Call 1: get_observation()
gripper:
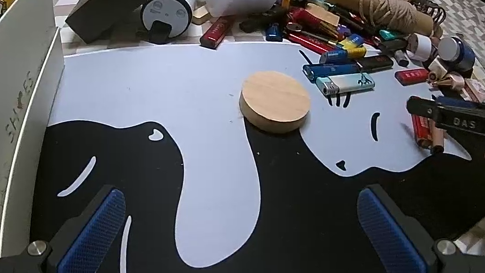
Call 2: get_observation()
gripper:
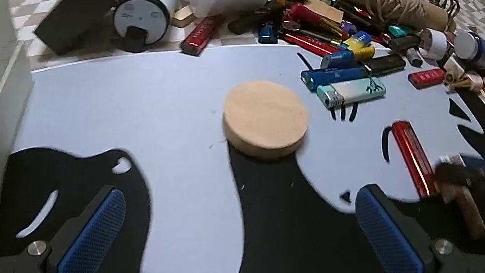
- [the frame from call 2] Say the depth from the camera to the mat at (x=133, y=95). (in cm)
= 23.3
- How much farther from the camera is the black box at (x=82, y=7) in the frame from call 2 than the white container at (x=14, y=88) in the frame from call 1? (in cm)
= 8.1
